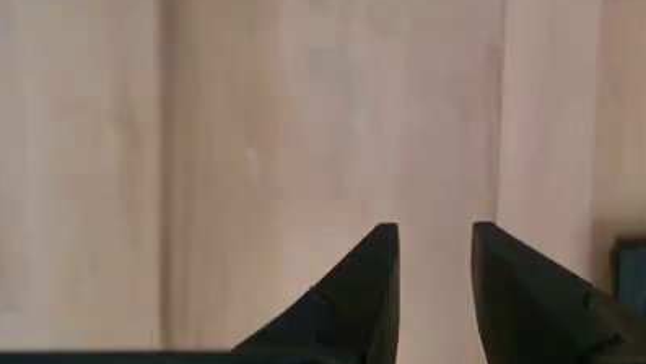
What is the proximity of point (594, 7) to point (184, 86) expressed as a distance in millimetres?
178

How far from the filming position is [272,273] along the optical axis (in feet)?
0.716

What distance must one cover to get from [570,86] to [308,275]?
140 mm

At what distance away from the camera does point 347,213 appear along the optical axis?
0.218m

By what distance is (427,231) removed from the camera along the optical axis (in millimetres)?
223

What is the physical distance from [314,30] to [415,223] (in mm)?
90

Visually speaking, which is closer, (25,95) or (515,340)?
(515,340)

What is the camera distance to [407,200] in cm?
22.0

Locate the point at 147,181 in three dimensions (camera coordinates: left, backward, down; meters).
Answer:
(0.066, -0.210, -0.001)

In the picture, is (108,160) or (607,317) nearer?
(607,317)

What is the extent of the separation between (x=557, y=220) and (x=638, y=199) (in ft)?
0.139

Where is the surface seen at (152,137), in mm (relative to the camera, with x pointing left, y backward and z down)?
(64, -208, -17)

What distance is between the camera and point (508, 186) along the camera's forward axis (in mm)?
224

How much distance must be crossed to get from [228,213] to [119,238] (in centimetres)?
4.1

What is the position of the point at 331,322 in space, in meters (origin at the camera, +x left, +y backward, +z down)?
(-0.001, -0.066, 0.017)

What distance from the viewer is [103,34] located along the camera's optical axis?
20.3cm

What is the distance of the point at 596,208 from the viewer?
0.745 feet

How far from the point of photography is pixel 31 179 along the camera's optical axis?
20.6cm

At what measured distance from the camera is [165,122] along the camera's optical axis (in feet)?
0.682

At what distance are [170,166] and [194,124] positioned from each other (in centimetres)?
1.9

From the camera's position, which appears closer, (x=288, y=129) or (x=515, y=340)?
(x=515, y=340)
